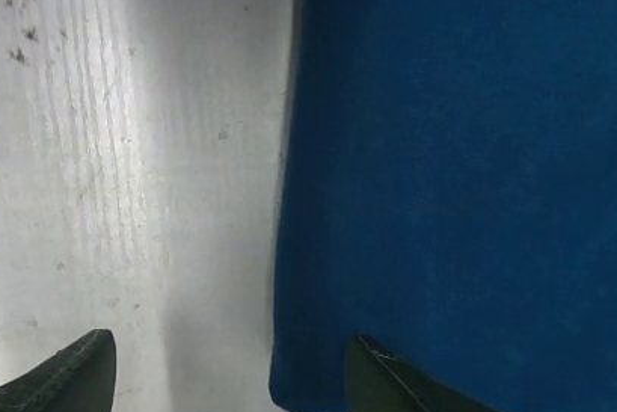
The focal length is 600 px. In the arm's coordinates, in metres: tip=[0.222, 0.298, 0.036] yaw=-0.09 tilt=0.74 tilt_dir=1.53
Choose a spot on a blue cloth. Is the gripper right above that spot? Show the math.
Blue cloth: pixel (503, 212)
Where the gripper would land: (235, 328)
Gap right in the picture ≈ 0.074 m
Gap up in the picture ≈ 0.036 m
Picture right, in the arm's axes = (cos(yaw), sin(yaw)) = (cos(-0.09), sin(-0.09)) = (0.996, -0.090)
Picture up, in the arm's axes = (-sin(yaw), cos(yaw)) = (0.090, 0.996)
Move = gap right × picture right + gap up × picture up = 0.074 × (0.996, -0.090) + 0.036 × (0.090, 0.996) = (0.077, 0.029) m
Goal = tip + move = (0.222, 0.298) + (0.077, 0.029) = (0.299, 0.327) m
Distance to move = √(0.077² + 0.029²) = 0.082 m
Lined up (within 0.02 m)? 0.082 ≥ 0.02, so no
